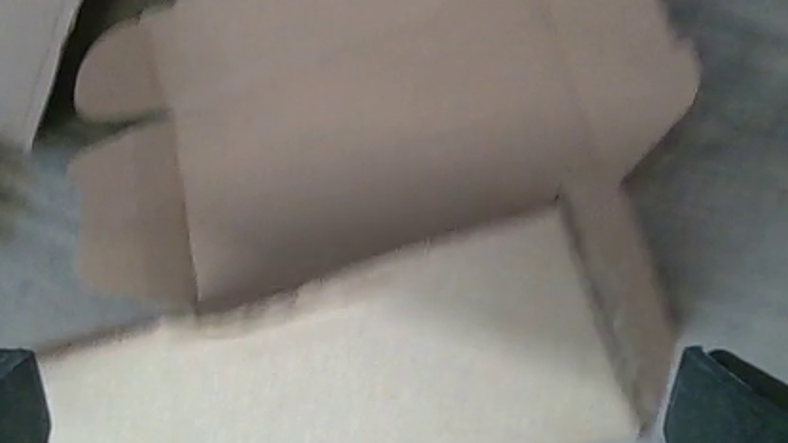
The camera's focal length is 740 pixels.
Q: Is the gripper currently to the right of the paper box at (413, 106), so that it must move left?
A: no
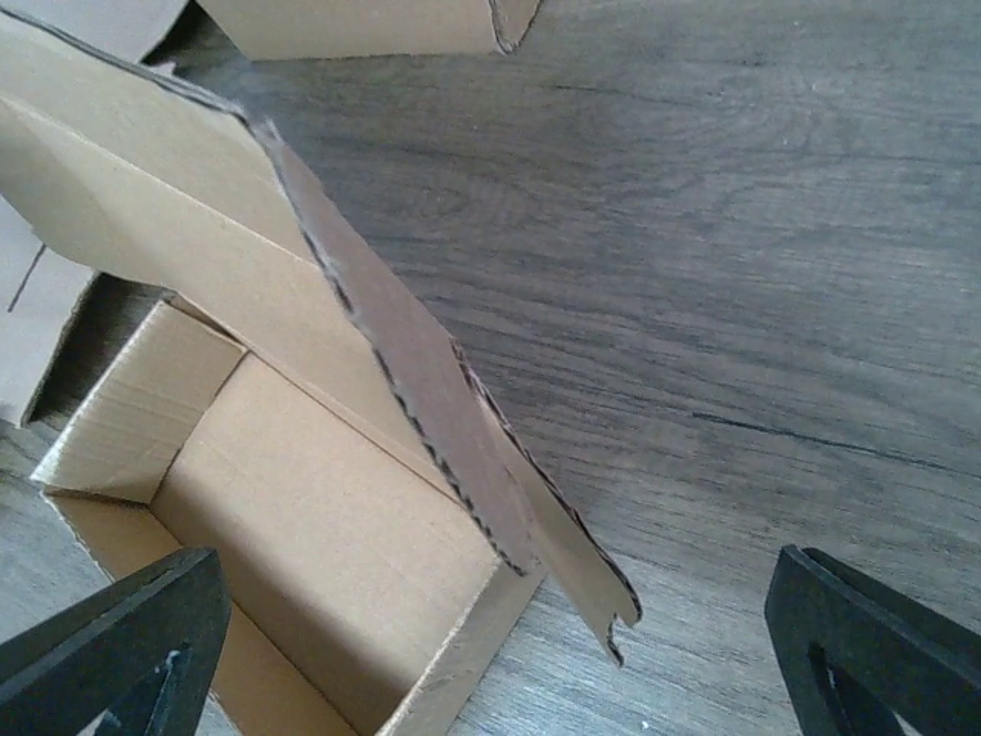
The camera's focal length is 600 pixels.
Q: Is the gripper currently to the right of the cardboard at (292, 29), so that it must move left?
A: yes
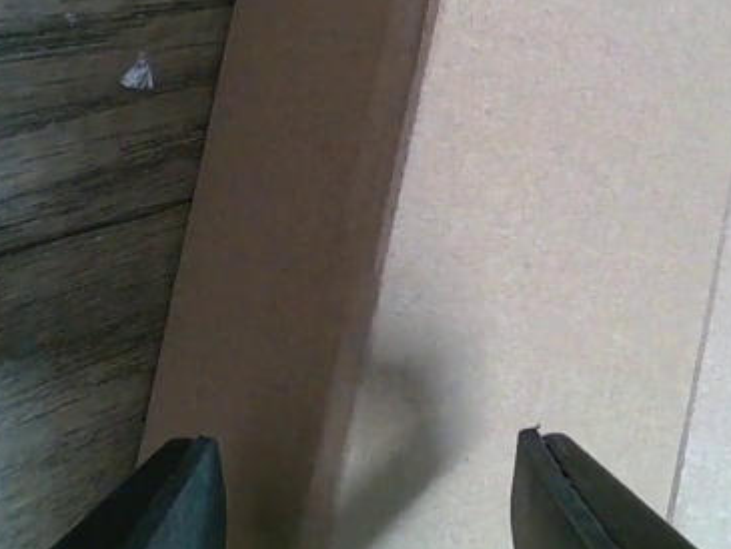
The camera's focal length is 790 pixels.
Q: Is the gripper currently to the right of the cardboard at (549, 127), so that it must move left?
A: no
